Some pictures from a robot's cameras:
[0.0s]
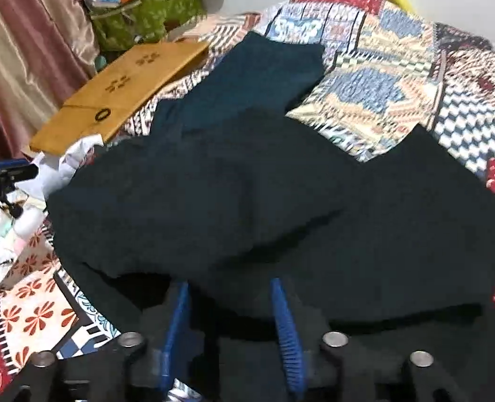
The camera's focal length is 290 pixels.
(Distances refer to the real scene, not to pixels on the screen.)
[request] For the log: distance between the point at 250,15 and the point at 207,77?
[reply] Straight line: 586 millimetres.
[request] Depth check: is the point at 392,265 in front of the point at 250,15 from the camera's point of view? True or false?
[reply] True
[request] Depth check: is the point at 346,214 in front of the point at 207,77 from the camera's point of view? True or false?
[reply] True
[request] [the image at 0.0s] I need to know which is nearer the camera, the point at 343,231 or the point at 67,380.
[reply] The point at 67,380 is in front.
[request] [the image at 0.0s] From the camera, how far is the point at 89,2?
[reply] Its depth is about 1259 millimetres.
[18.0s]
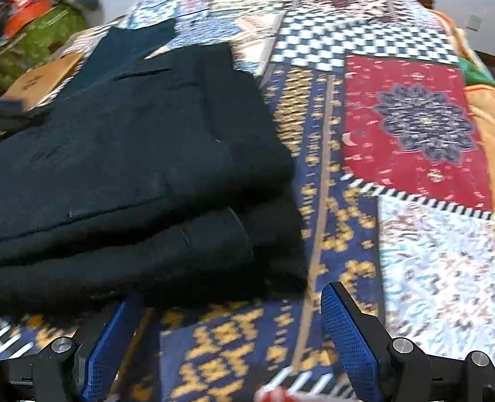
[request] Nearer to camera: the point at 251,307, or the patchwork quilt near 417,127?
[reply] Pretty sure it's the point at 251,307.
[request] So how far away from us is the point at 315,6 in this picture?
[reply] Around 420 millimetres.
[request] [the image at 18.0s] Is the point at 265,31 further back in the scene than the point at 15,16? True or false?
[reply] False
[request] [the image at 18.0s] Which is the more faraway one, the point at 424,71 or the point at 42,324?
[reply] The point at 424,71 is deeper.
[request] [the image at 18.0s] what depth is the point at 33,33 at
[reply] Around 994 millimetres.
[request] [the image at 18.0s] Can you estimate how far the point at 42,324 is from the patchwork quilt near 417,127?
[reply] Close to 340 millimetres.
